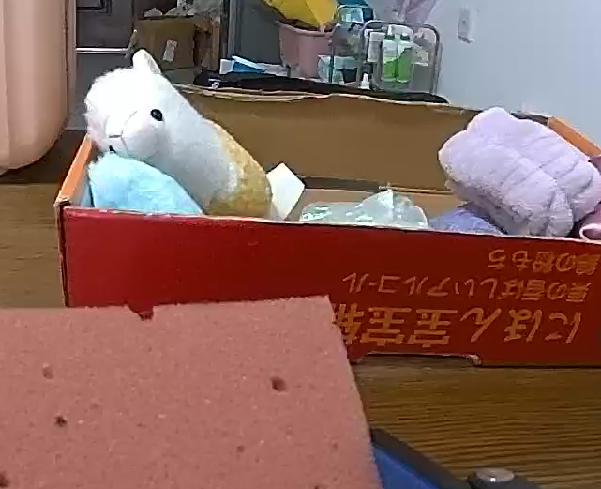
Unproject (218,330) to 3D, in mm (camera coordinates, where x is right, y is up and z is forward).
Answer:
(-18, -19, 155)

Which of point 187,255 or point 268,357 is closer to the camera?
point 268,357

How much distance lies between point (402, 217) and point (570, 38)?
1.244m

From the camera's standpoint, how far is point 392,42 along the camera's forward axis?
6.439 feet

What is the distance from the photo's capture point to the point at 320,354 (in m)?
0.156

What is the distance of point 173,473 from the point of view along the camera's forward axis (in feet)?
0.411

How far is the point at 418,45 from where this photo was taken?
2.037m

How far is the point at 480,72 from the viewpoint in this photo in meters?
1.812

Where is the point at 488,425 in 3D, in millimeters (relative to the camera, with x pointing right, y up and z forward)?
(84, -77, 293)

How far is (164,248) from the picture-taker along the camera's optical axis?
0.912 ft

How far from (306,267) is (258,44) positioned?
2848 millimetres

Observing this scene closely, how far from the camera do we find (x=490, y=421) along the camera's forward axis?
29.4 centimetres

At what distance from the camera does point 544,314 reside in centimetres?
31.9

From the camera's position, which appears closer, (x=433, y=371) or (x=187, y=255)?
(x=187, y=255)

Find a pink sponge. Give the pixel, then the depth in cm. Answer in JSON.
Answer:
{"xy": [136, 436], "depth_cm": 12.9}

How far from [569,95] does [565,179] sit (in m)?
1.185

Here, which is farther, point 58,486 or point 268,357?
point 268,357

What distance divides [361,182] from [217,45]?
3.632 meters
